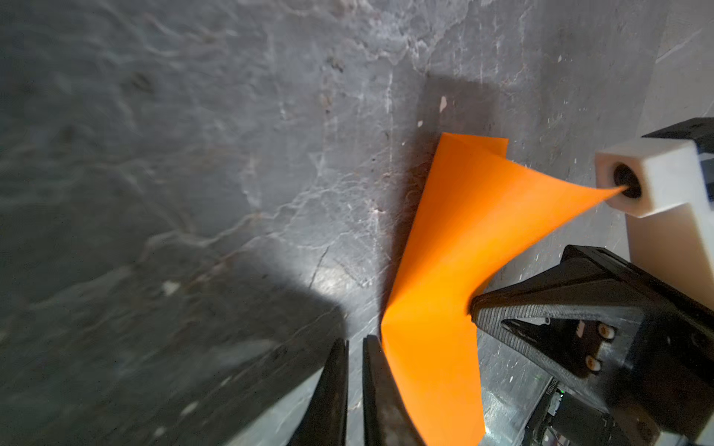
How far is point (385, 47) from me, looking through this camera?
8.3 centimeters.
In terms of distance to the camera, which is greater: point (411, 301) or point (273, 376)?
Looks like point (411, 301).
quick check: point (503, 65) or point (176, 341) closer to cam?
Point (176, 341) is nearer.
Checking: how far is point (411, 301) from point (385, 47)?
About 9.9 centimeters.
